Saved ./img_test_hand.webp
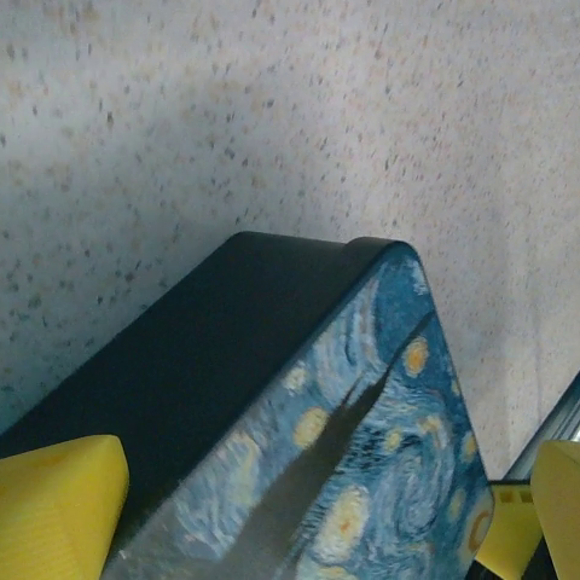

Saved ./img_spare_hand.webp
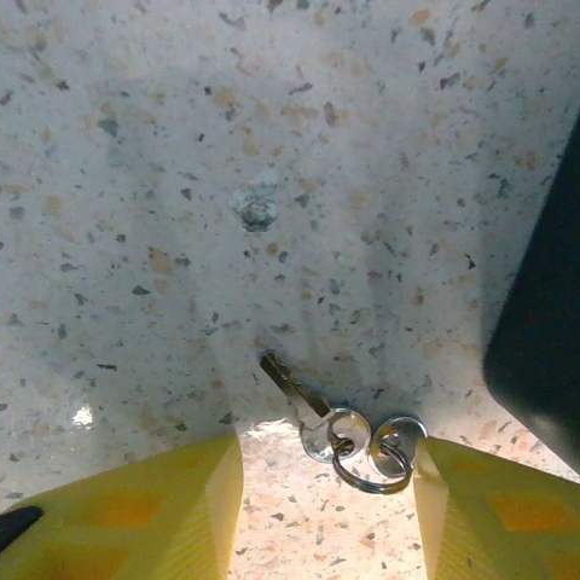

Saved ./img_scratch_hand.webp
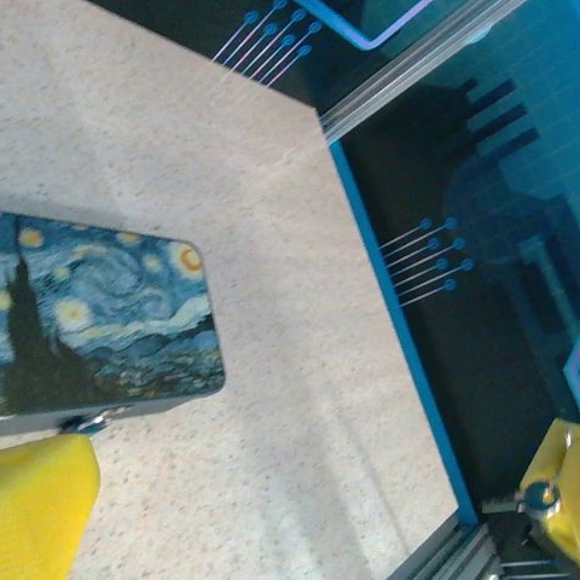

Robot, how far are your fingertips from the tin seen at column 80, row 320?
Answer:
258 millimeters.
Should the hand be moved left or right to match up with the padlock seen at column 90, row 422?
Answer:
Left.
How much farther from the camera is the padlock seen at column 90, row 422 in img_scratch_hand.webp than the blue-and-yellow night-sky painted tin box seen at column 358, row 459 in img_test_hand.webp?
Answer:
177 millimeters.
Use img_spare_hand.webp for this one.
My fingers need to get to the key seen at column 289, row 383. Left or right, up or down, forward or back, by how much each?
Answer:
Left: 7 millimeters, then up: 16 millimeters, then forward: 4 millimeters.
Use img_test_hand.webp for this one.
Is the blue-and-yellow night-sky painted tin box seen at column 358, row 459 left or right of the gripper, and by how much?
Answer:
Right: 9 millimeters.
